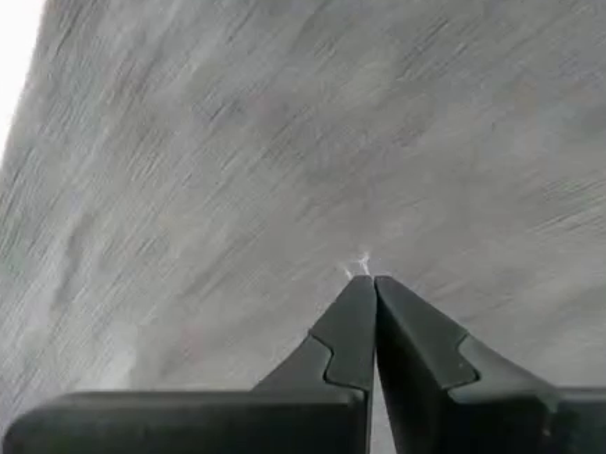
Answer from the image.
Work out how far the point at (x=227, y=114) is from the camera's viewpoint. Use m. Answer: 0.180 metres from the camera.
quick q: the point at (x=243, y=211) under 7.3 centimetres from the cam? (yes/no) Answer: no
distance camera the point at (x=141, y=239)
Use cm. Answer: Approximately 19.1 centimetres.
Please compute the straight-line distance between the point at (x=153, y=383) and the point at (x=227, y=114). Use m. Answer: It comes to 0.113 metres.
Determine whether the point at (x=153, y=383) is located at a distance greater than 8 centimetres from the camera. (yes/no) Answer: yes
